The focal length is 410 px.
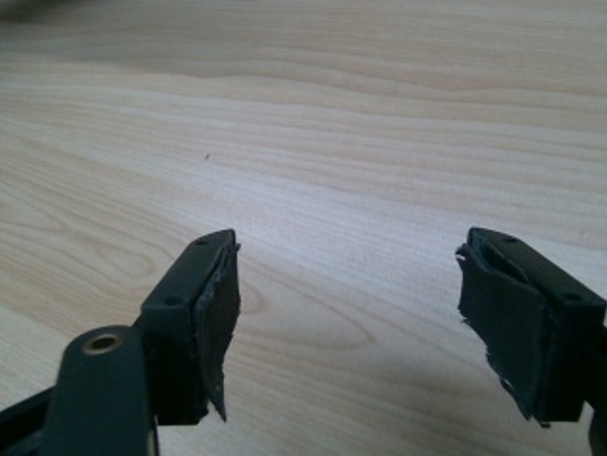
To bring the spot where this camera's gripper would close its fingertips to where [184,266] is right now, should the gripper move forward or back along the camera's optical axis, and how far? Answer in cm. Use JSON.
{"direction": "back", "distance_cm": 3.0}

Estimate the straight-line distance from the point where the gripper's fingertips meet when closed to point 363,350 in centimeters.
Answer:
3.8

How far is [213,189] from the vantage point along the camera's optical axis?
0.599 feet

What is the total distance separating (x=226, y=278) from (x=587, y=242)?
0.121m

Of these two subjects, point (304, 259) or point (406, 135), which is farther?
point (406, 135)

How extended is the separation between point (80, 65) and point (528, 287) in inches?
11.35

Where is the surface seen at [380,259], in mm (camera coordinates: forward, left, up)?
(148, -28, -11)

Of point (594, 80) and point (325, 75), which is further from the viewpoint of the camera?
point (325, 75)

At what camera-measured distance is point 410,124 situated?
18.0cm

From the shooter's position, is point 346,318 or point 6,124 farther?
point 6,124

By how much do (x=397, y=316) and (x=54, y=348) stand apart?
0.413 ft

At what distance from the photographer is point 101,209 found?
190 millimetres

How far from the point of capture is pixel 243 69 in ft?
0.745

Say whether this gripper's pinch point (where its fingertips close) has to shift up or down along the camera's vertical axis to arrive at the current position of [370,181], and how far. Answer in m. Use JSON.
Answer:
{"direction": "up", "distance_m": 0.025}

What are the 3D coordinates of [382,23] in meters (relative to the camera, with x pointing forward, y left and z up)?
(0.225, -0.044, 0.112)

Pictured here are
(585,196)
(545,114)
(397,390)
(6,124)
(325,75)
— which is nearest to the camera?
(397,390)

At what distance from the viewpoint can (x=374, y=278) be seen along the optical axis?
0.472 ft

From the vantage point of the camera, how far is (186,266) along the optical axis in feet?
0.269

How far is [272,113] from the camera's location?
203 millimetres

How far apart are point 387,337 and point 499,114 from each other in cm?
10.9

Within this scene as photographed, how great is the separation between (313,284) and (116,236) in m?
0.091

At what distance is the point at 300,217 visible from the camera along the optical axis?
164 millimetres

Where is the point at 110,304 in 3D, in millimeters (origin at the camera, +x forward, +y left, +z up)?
(160, 74, -30)

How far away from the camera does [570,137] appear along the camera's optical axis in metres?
0.159

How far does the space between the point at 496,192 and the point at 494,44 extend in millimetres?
91

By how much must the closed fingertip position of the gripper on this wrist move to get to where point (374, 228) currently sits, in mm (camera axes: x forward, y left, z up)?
(43, -15, 6)

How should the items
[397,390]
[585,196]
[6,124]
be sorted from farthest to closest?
1. [6,124]
2. [585,196]
3. [397,390]
